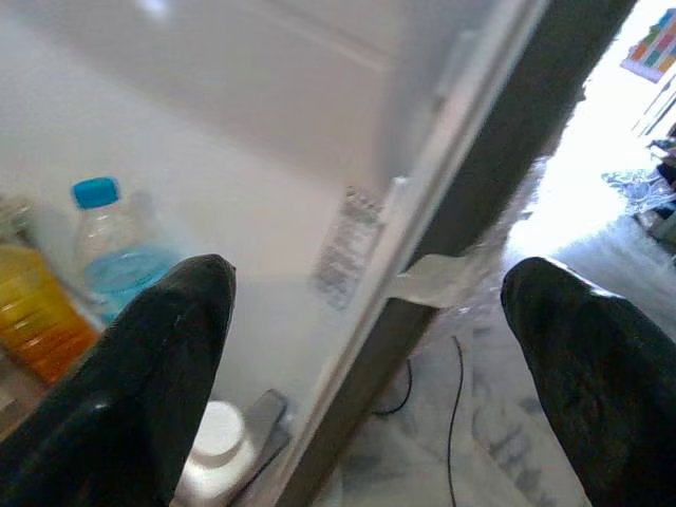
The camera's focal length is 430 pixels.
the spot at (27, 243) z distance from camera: 18.1 in
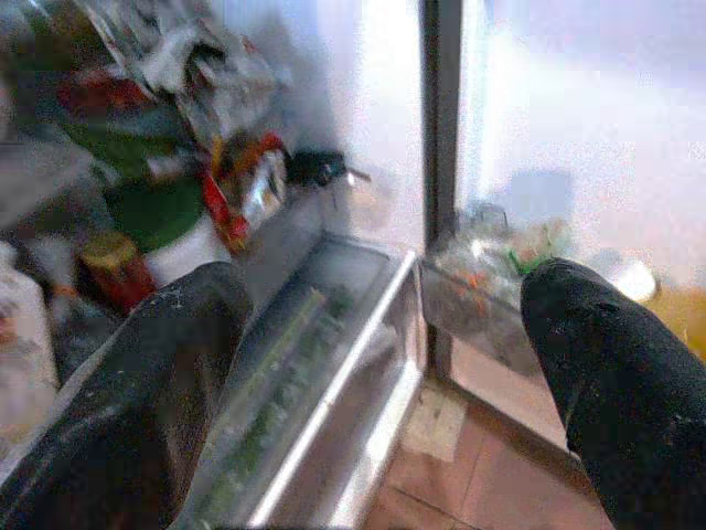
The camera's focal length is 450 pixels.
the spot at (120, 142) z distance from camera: 16.3 in
